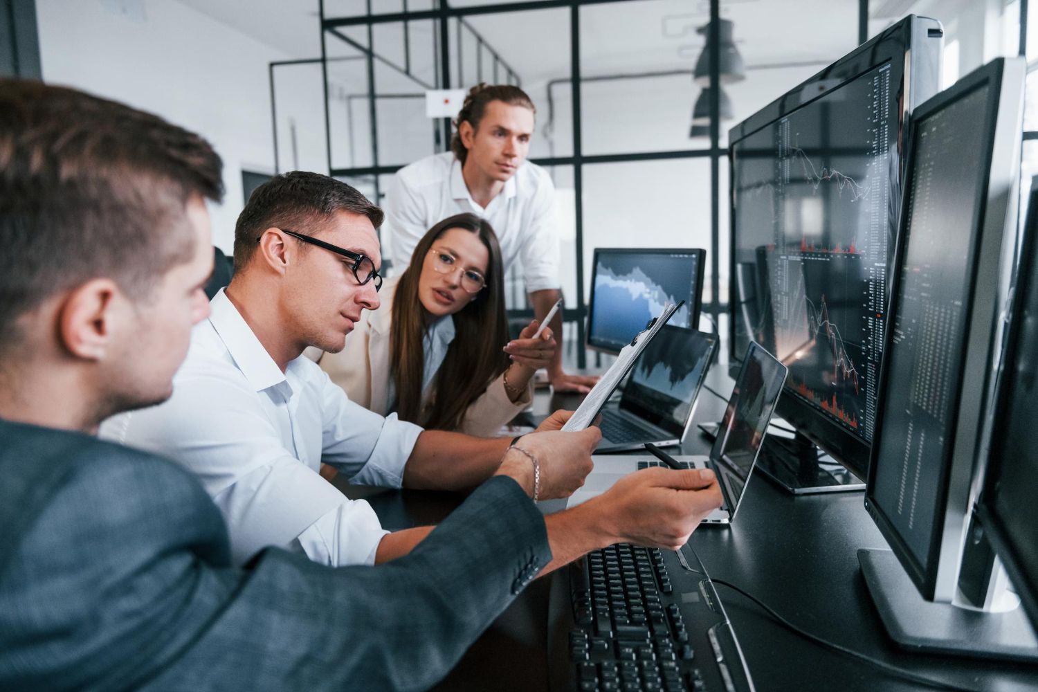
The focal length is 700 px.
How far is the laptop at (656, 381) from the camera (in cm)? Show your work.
Edge pixels: (678, 326), (631, 450)
Real size ≈ 30.3 cm
Apparent size = sqrt((678 - 631)^2 + (450 - 326)^2) = 133 px
Distance from the camera = focal length * real size / apparent size = 700 * 30.3 / 133 = 159.5 cm
